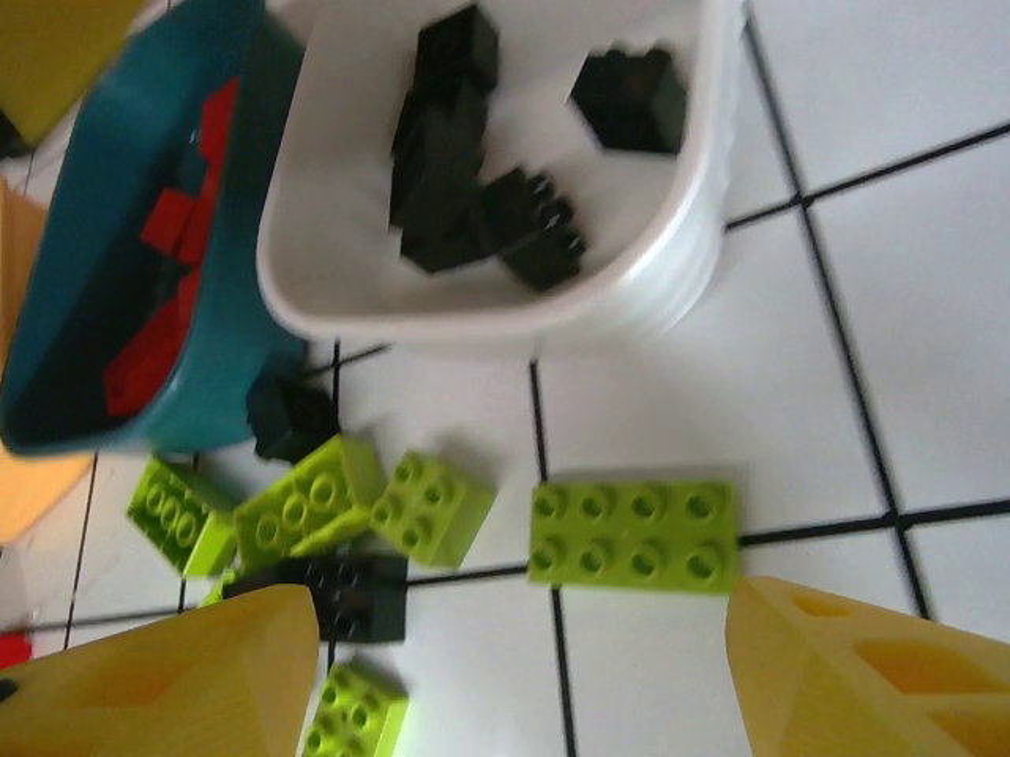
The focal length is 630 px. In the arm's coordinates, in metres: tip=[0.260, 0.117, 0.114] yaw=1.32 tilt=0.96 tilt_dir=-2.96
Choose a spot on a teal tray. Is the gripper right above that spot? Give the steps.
Teal tray: pixel (95, 395)
Going straight down, the gripper lands at: (707, 618)
Gap right in the picture ≈ -0.305 m
Gap up in the picture ≈ 0.120 m
Picture right, in the arm's axes = (cos(yaw), sin(yaw)) = (cos(1.32), sin(1.32)) = (0.248, 0.969)
Picture up, in the arm's axes = (-sin(yaw), cos(yaw)) = (-0.969, 0.248)
Move = gap right * picture right + gap up * picture up = -0.305 * (0.248, 0.969) + 0.120 * (-0.969, 0.248) = (-0.192, -0.266) m
New position = tip + move = (0.260, 0.117) + (-0.192, -0.266) = (0.068, -0.149) m
Distance to move = sqrt((-0.192)^2 + (-0.266)^2) = 0.328 m
Lined up (within 0.02 m)? 0.328 >= 0.02, so no
